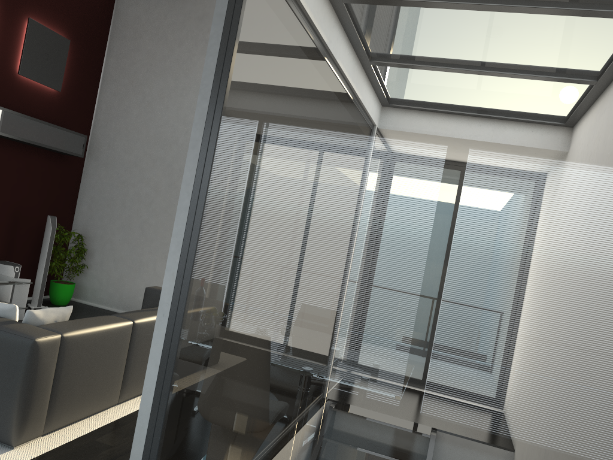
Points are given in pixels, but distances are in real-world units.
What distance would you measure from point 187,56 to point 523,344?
6.60 metres

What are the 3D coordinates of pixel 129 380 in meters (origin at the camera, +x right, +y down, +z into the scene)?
(-1.35, 1.15, 4.06)

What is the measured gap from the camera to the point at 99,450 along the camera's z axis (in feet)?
10.7

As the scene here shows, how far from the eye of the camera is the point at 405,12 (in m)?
1.82

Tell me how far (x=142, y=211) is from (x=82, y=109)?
1.65 metres

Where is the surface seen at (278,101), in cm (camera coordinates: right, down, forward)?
(-10, -47, 193)

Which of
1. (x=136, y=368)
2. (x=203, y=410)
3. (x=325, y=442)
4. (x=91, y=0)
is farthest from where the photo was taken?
(x=91, y=0)

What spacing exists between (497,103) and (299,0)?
802 mm

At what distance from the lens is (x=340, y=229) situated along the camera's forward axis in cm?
184

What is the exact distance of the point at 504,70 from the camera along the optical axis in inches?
67.6

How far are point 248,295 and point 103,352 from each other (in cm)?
222

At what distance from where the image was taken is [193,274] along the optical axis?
6.51ft

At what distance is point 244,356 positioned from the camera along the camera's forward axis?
1.91m

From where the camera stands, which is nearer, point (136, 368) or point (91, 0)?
point (136, 368)

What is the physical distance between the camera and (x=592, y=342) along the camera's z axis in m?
1.60

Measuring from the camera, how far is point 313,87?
189 cm

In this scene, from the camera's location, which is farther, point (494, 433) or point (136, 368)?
point (136, 368)

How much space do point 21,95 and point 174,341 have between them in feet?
18.5

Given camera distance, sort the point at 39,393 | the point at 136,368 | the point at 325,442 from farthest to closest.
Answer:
1. the point at 136,368
2. the point at 39,393
3. the point at 325,442

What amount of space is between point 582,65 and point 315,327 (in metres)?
1.20

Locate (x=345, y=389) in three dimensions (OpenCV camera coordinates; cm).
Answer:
(13, 54, 180)

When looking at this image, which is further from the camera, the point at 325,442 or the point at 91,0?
the point at 91,0

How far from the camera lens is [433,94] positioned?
5.83ft
